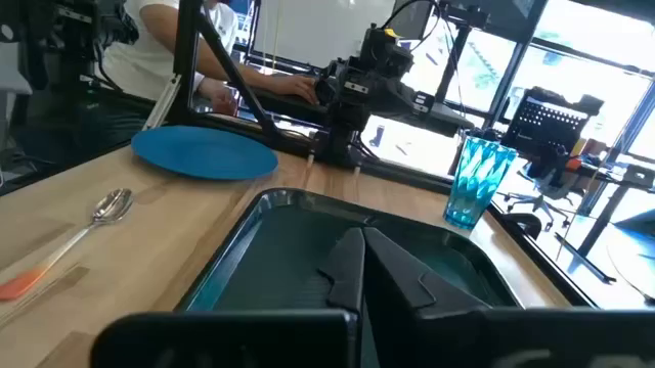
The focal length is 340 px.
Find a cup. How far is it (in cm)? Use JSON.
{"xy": [487, 157], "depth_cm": 57.7}
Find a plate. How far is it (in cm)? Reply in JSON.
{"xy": [201, 152], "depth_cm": 59.9}
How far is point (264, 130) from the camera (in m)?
0.745
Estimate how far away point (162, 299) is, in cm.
28.9
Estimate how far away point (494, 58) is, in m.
3.463
